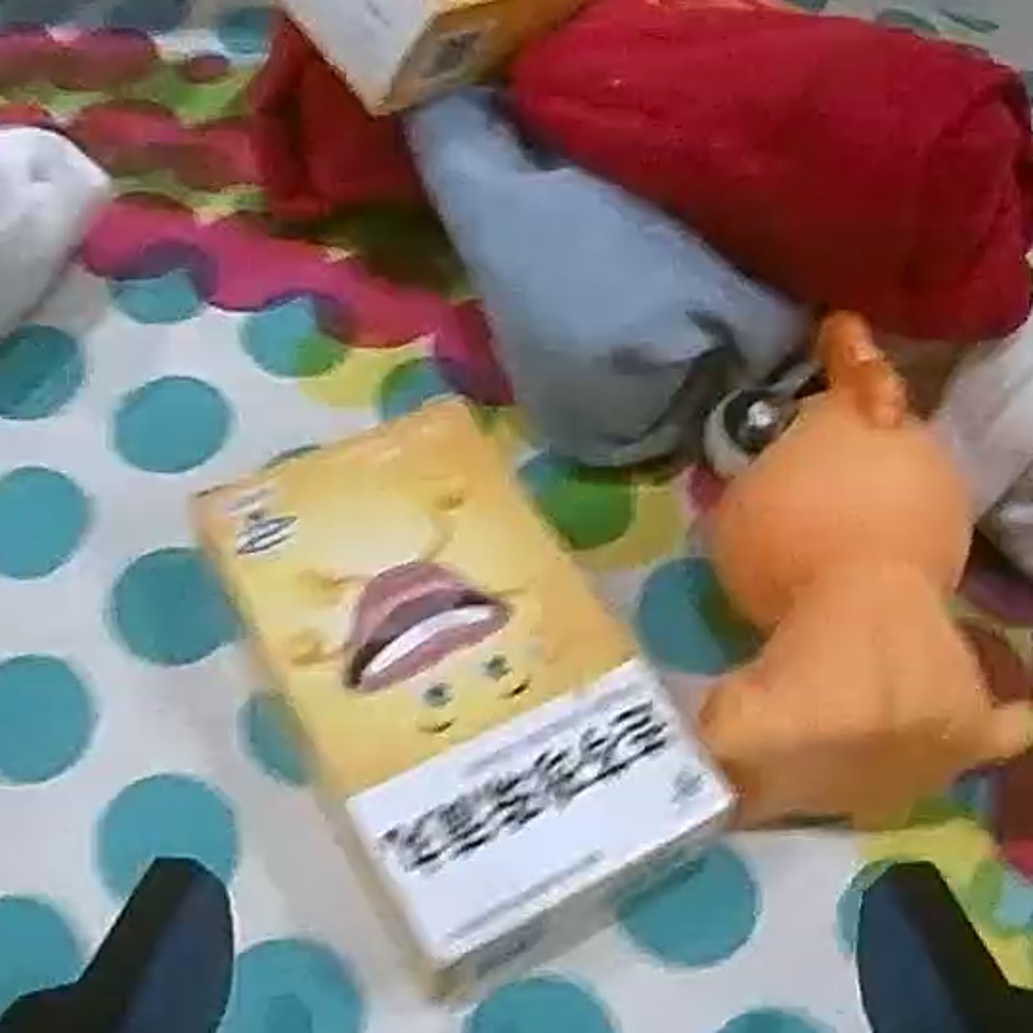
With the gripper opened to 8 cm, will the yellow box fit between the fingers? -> Yes.
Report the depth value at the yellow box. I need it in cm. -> 17.2 cm.
